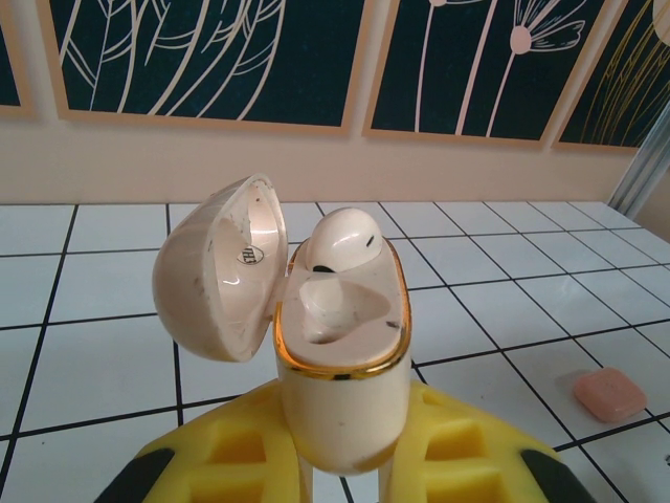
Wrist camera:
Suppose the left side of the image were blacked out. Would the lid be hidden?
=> Yes.
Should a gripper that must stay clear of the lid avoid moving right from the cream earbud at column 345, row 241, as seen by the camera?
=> No.
